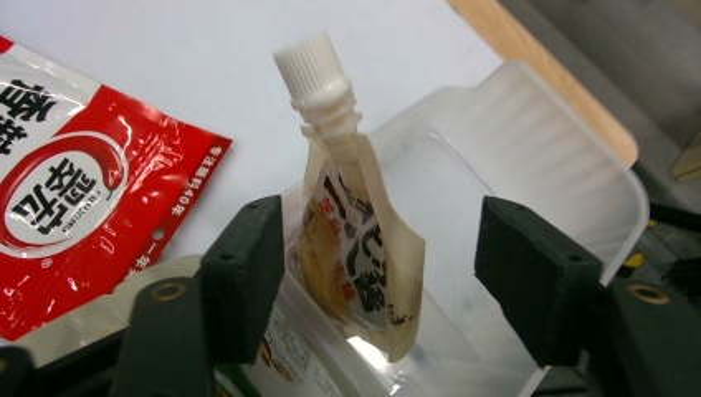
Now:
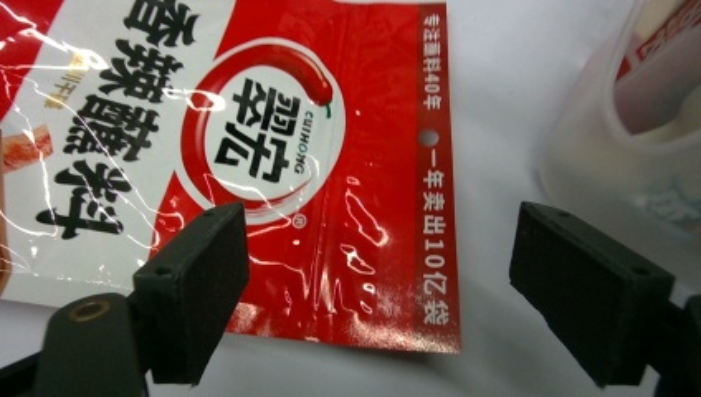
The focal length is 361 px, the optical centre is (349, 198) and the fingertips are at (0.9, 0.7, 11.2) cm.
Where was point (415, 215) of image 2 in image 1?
[115, 281]
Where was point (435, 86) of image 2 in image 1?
[187, 199]
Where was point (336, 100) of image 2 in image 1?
[120, 188]
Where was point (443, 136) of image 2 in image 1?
[166, 235]
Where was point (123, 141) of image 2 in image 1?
out of view
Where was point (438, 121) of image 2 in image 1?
[171, 224]
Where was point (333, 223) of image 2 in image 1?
[64, 274]
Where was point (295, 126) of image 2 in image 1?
[81, 199]
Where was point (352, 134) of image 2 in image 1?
[115, 216]
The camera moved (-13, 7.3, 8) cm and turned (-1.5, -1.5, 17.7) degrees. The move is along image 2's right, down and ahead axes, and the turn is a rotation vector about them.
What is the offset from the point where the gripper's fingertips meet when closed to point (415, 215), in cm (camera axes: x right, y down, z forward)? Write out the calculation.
Same point in image 1: (115, 281)
Lens distortion: small
Without the rotation = (115, 281) rotated by (1.5, 1.5, -17.7) degrees = (164, 334)
Parallax in x = 164 - 415 = -251 px
Pixels from centre = 164 - 349 = -185 px
Depth = (focal length · move right - pixels from centre · move ahead) / parallax = (361 · (-13) - (-185) · 8) / (-251) = (-4693 - (-1480)) / (-251) = -3213 / (-251) = 12.8 cm
Right of the camera = (x - centre x) · depth / focal length = (415 - 349) · 12.8 / 361 = 2.3 cm
Down from the camera = (y - centre y) · depth / focal length = (215 - 198) · 12.8 / 361 = 0.6 cm
From the fingertips = (right, down, depth) - fingertips = (2.3, 0.6, 12.8) - (0.9, 0.7, 11.2) = (1.4, -0.1, 1.6) cm
Between the fingers? maybe
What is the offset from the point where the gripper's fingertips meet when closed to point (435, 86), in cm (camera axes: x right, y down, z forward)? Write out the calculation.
Same point in image 1: (187, 199)
Lens distortion: small
Without the rotation = (187, 199) rotated by (1.5, 1.5, -17.7) degrees = (205, 237)
Parallax in x = 205 - 435 = -230 px
Pixels from centre = 205 - 349 = -144 px
Depth = (focal length · move right - pixels from centre · move ahead) / parallax = (361 · (-13) - (-144) · 8) / (-230) = (-4693 - (-1152)) / (-230) = -3541 / (-230) = 15.4 cm
Right of the camera = (x - centre x) · depth / focal length = (435 - 349) · 15.4 / 361 = 3.7 cm
Down from the camera = (y - centre y) · depth / focal length = (86 - 198) · 15.4 / 361 = -4.8 cm
From the fingertips = (right, down, depth) - fingertips = (3.7, -4.8, 15.4) - (0.9, 0.7, 11.2) = (2.8, -5.5, 4.2) cm
Between the fingers? no
